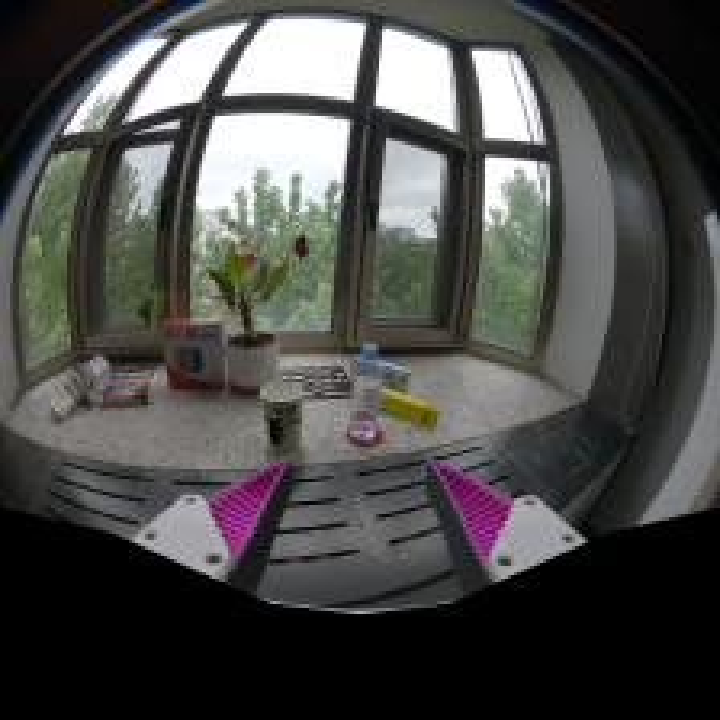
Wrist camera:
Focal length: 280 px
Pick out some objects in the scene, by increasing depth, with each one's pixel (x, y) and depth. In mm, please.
- black metal rack: [364, 531]; 387 mm
- white mug: [281, 403]; 515 mm
- clear plastic bottle: [368, 377]; 588 mm
- small book: [136, 387]; 673 mm
- red and white box: [194, 351]; 749 mm
- yellow box: [396, 403]; 754 mm
- potted plant: [249, 342]; 806 mm
- blue box: [396, 377]; 854 mm

